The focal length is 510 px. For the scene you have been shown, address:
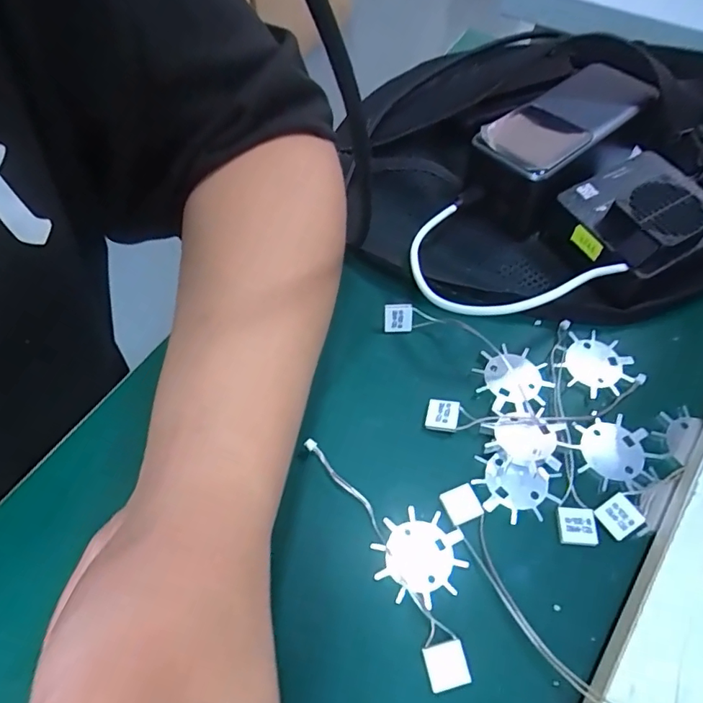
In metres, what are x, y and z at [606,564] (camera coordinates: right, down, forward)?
(0.112, 0.094, 0.223)

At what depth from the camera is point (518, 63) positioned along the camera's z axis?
374 mm

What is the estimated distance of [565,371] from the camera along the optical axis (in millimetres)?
271

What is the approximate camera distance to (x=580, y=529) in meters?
0.230

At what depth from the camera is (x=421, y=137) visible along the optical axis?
14.17 inches

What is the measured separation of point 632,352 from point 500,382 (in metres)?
0.076

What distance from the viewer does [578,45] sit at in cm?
33.2

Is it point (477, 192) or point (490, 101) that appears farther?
point (490, 101)

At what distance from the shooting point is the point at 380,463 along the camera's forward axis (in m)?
0.251

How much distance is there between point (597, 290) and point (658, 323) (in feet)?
0.137

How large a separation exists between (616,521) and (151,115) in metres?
0.267

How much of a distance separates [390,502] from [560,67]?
0.329 meters

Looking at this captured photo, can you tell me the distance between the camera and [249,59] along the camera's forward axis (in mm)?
235

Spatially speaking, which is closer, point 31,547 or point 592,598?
point 592,598

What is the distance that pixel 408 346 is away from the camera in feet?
0.956

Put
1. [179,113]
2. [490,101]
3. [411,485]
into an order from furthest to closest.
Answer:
[490,101] → [411,485] → [179,113]

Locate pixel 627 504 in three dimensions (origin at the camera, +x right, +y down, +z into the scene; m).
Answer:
(0.125, 0.069, 0.230)

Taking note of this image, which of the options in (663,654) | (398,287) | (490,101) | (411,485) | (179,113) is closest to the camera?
(663,654)

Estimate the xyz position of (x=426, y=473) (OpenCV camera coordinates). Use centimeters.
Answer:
(3.6, 5.9, 24.6)

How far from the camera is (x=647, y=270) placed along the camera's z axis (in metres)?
0.271

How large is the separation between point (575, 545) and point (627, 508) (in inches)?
1.13

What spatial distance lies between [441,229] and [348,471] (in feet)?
0.546

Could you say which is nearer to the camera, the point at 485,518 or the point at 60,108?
the point at 60,108
